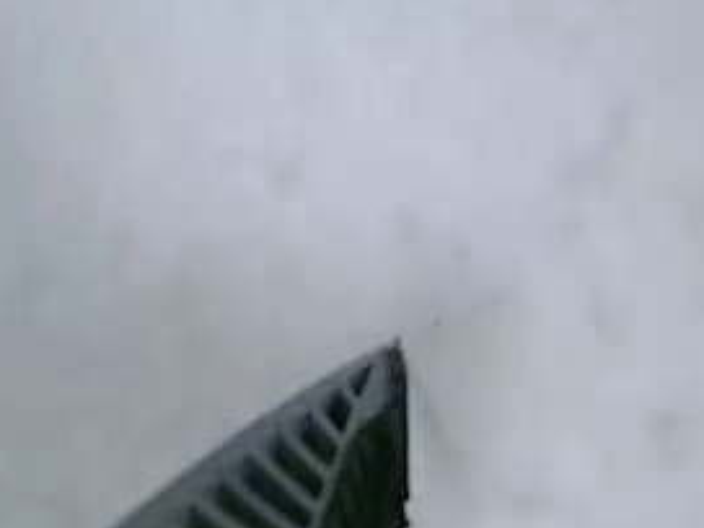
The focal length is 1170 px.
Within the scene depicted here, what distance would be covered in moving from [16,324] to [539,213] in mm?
92

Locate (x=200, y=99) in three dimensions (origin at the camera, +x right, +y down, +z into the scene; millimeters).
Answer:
(-28, -30, 216)

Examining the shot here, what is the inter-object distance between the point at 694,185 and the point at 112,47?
0.364 ft

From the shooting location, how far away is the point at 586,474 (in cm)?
18.0

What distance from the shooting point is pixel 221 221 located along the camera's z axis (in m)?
0.21

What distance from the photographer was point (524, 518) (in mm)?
181

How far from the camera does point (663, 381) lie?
0.18 meters

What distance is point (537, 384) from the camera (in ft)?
0.61

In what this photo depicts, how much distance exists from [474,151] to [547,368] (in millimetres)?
40

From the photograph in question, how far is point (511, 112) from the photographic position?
0.20m

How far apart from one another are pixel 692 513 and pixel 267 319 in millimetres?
75

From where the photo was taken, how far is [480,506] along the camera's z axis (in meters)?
0.18

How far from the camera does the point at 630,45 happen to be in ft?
0.65

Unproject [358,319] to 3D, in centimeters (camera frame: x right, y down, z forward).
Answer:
(0.1, 0.9, 19.6)

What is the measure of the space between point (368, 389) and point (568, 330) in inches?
2.96

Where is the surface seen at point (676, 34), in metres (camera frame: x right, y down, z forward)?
(0.056, -0.040, 0.197)

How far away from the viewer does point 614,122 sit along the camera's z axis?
19.5 centimetres

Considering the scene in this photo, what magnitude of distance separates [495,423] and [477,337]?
0.01 m
